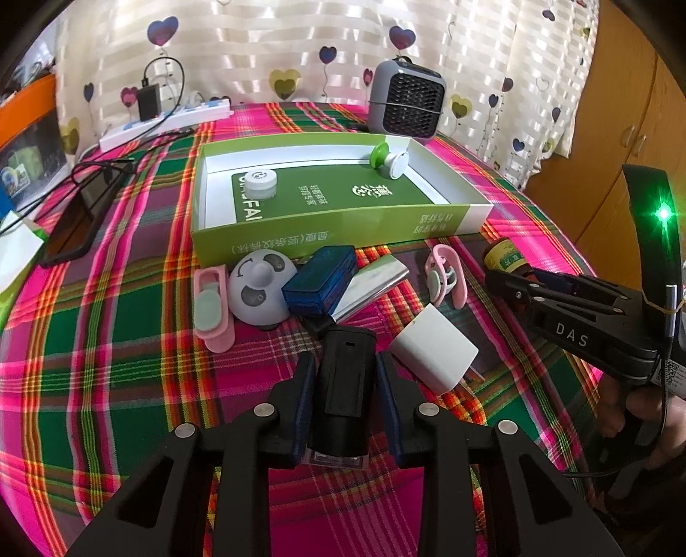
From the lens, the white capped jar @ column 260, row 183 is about 189 mm away.
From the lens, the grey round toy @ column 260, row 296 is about 130 mm away.
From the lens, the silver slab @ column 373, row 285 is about 156 mm away.
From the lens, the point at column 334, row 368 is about 108 mm away.
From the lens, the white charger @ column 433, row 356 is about 120 mm away.
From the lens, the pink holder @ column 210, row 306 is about 114 mm away.
